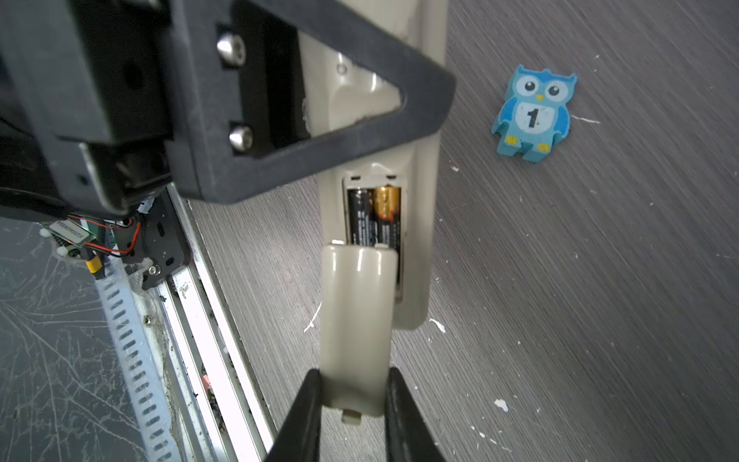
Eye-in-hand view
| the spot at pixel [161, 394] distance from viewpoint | 0.26 meters |
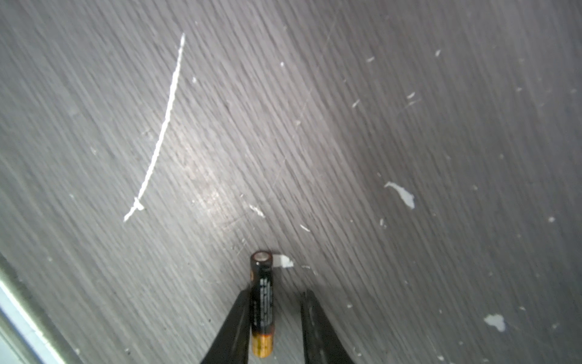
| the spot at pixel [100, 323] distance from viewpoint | 0.10 meters |
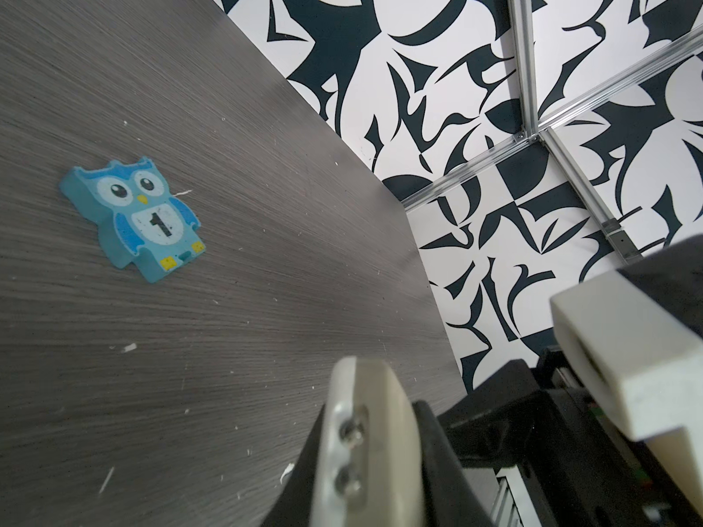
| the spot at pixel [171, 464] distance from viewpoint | 0.17 meters |
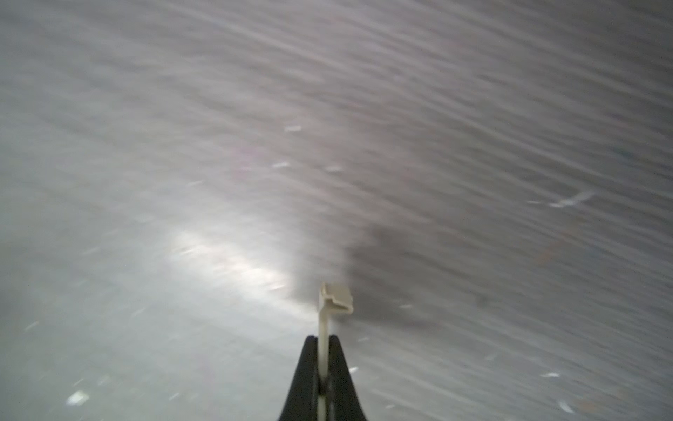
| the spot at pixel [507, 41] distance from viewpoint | 0.08 meters |
